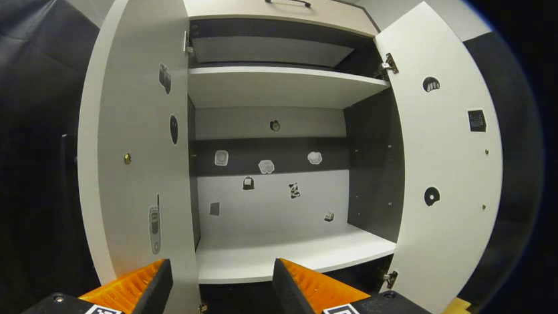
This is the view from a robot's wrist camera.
Taking depth into account, pixel (187, 52) and pixel (372, 43) are 47.9 centimeters apart.
The range from the camera to pixel (52, 194) is 35.0 centimeters.
From the lens, pixel (102, 277) is about 7.3 centimeters away.
From the camera's viewpoint, the closer of pixel (187, 52) and pixel (146, 75) is pixel (146, 75).
Comparing how far pixel (235, 57) and pixel (372, 43) are from the camera, the nearer is pixel (372, 43).
In this image, the depth of pixel (136, 262) is roughly 10.8 centimeters.
The direct distance between pixel (136, 262) and pixel (52, 194) works out to 60.8 centimeters.
